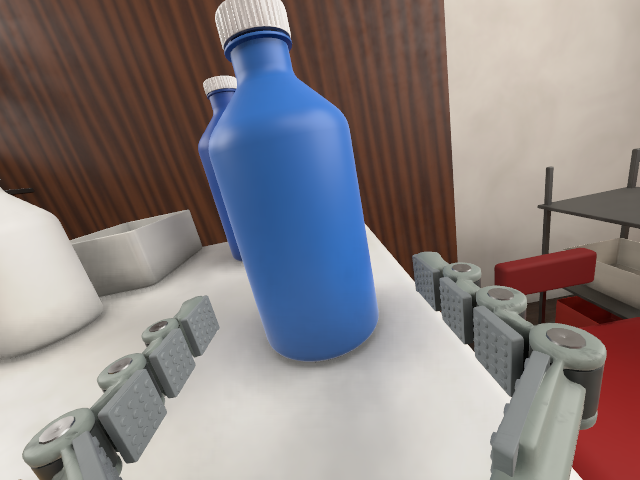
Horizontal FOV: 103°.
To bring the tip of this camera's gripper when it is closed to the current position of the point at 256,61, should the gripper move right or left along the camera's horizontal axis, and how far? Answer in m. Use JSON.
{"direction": "left", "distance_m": 0.032}

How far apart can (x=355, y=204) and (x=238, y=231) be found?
76 millimetres

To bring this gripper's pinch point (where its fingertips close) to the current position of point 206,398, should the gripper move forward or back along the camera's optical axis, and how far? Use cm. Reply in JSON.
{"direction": "forward", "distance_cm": 1.9}

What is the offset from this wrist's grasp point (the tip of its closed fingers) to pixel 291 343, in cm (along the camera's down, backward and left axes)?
(3.9, -2.4, 1.5)

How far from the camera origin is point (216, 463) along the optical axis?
4.96 inches

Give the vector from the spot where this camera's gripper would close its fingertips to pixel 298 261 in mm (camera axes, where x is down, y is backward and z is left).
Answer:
(-17, -3, 8)

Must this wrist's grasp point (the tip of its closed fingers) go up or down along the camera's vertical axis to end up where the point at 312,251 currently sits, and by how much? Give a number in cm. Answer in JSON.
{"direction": "up", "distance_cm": 2.3}

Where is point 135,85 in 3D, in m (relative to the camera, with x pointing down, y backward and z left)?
(-0.508, -0.841, 0.606)

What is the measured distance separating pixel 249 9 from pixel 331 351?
0.669ft

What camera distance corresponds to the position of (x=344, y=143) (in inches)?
5.98

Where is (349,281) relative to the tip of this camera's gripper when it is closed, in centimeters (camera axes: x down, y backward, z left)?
(-0.3, -1.6, -2.3)

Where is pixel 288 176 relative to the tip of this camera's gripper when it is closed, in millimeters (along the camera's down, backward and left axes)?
(-64, 11, 13)

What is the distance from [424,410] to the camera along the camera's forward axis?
5.11 inches

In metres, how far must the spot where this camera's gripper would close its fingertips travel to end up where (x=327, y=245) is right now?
0.03

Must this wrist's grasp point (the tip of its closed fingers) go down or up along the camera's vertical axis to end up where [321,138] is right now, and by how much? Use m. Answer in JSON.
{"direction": "up", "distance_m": 0.085}

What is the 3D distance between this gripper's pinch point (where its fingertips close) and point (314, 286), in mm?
8

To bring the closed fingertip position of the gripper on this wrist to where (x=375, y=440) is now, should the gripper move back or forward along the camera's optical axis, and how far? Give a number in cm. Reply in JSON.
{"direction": "back", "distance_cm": 2.5}

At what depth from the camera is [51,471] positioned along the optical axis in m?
0.07

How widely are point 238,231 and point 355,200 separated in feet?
0.25

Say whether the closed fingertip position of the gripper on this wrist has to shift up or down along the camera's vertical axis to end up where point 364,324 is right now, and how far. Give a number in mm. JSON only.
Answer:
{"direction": "down", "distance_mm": 29}
